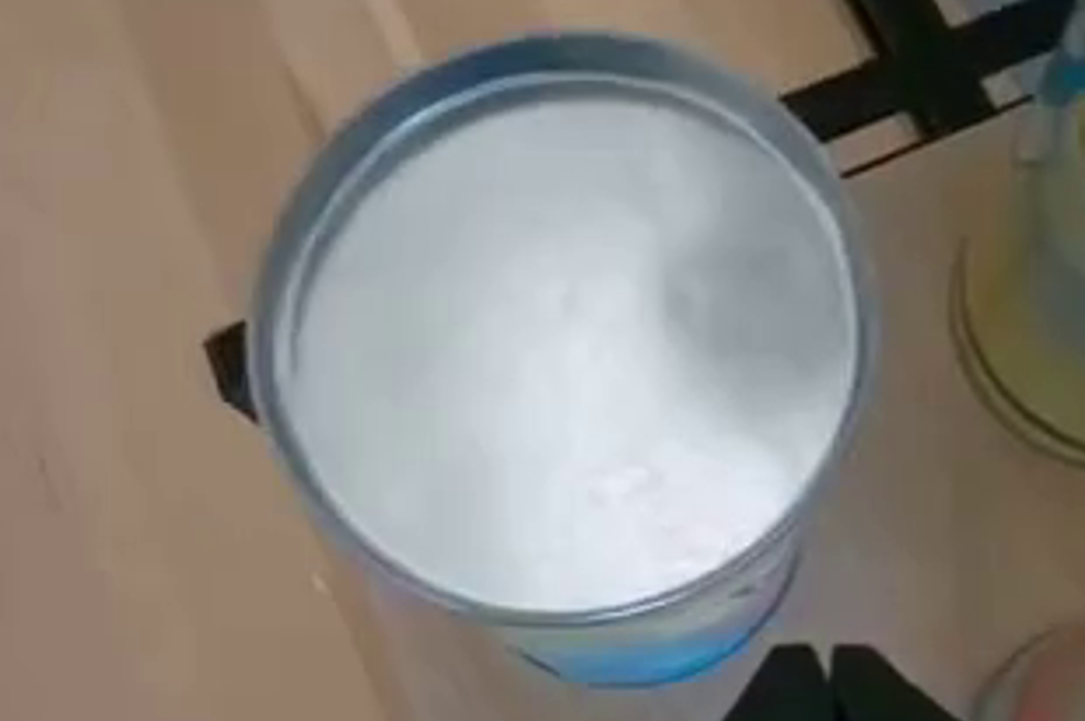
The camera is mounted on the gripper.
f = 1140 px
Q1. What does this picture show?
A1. It shows a close view from above of a round container with a whitish top on a wooden surface.

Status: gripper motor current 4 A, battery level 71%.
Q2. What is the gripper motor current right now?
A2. The gripper motor current is 4 A.

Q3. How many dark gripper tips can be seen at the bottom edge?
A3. Two dark gripper tips can be seen.

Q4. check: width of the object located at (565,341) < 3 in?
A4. yes

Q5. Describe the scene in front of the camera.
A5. A round container with a pale, shiny top and a blue area near its base stands on a light wooden surface. Parts of other round objects are visible at the right edge, one of them yellowish. There are black shapes near the top right, and two dark gripper tips reach in from the bottom.

